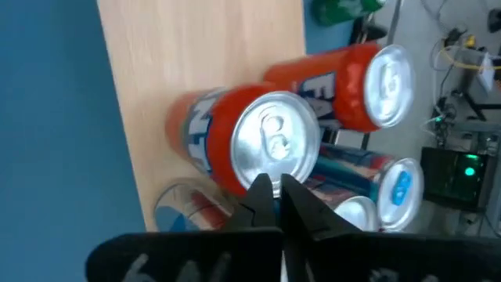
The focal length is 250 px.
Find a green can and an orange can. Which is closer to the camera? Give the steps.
Green can: at (333, 12), depth ≈ 42.3 cm
Orange can: at (354, 81), depth ≈ 16.4 cm
Depths: 16.4 < 42.3
Closer: orange can
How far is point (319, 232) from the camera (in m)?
0.06
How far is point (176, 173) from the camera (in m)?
0.23
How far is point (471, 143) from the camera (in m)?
2.41
